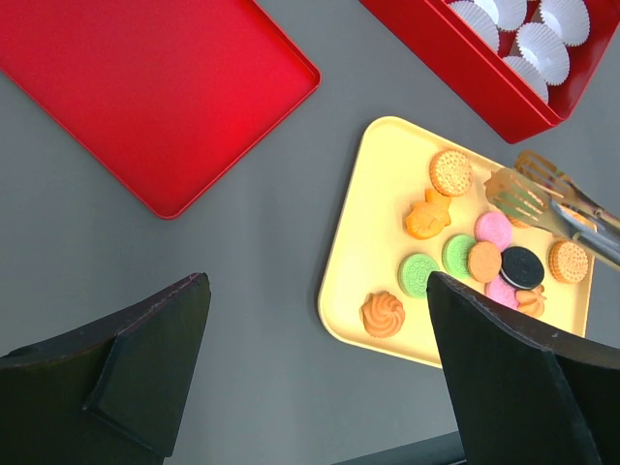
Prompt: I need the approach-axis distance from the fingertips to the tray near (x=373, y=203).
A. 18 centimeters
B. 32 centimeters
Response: A

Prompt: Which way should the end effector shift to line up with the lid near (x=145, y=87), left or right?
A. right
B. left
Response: B

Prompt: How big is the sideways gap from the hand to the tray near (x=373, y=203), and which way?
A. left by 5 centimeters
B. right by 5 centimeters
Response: B

